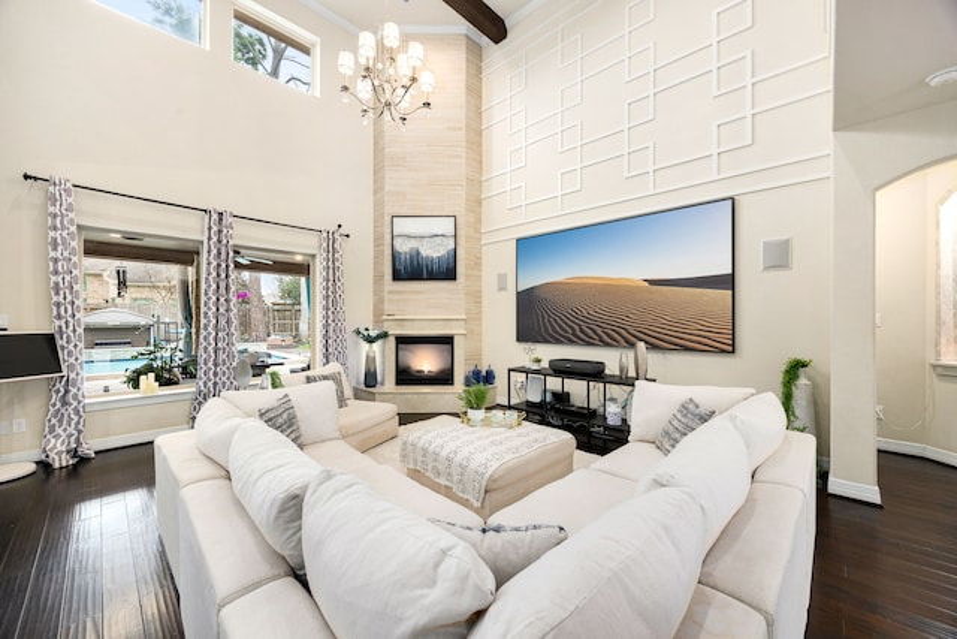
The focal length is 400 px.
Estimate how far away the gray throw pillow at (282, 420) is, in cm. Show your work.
Edges: (274, 402), (301, 446)
Real size ≈ 33.3 cm
Size in the image = sqrt((301 - 274)^2 + (446 - 402)^2) = 52 px
Depth = focal length * real size / size in the image = 400 * 33.3 / 52 = 256.2 cm
